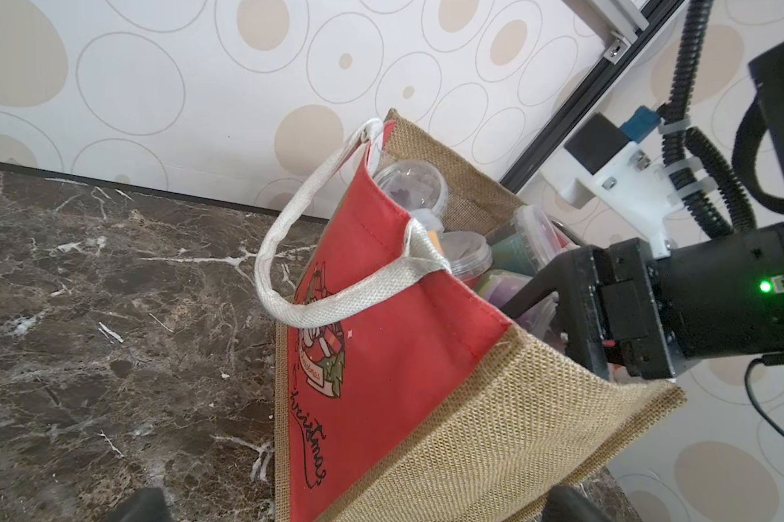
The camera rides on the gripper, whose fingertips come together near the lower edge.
Is the white handle at (x=421, y=258) left or right of the gripper, and by how much? A rough figure will do.
Right 34 mm.

Is the bag at (x=436, y=417) left or right of the gripper, and by how much? A rough figure will do.
Right 43 mm.

How far should I advance the hand so its fingertips are level with the bag at (x=436, y=417)? A rough figure will do.
88 mm.

